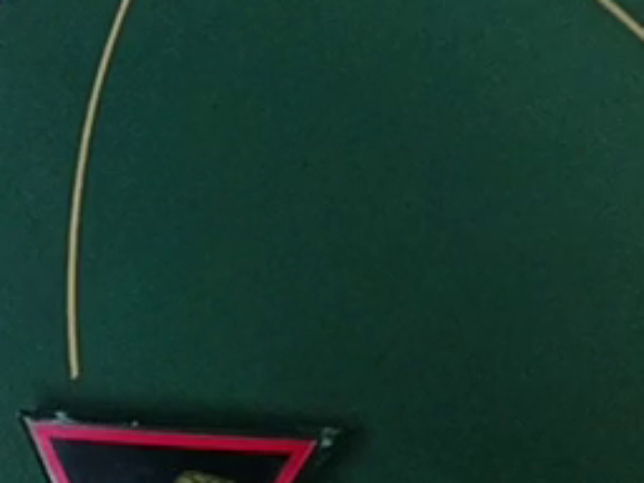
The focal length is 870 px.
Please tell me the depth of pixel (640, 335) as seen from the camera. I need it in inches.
~6.7 in

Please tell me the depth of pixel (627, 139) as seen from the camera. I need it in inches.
~7.0 in

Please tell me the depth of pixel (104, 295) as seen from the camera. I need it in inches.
~7.4 in

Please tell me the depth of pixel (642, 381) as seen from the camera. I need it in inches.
~6.6 in

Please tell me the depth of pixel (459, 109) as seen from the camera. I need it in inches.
~7.3 in

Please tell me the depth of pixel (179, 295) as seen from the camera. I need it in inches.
~7.3 in

